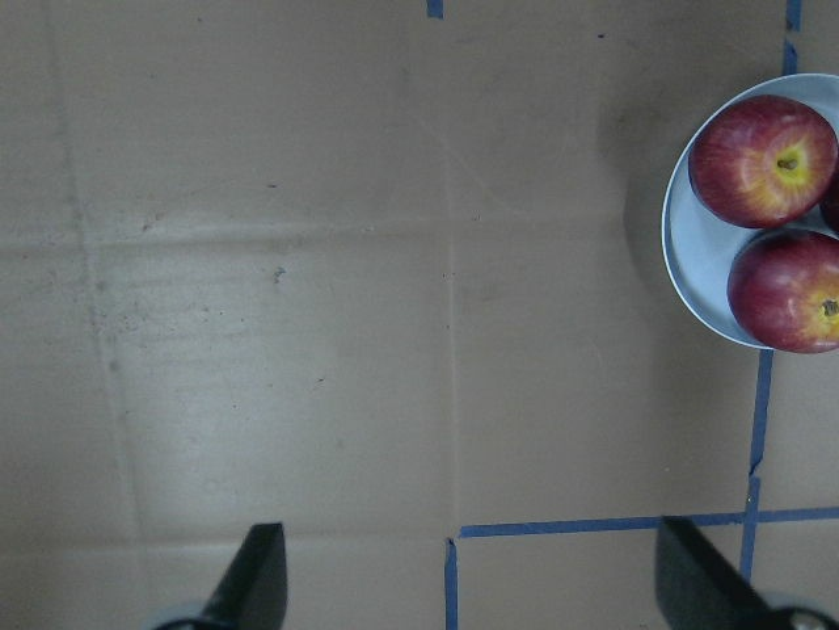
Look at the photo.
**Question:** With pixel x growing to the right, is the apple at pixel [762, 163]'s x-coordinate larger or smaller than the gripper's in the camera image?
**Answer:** larger

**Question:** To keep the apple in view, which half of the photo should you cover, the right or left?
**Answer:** left

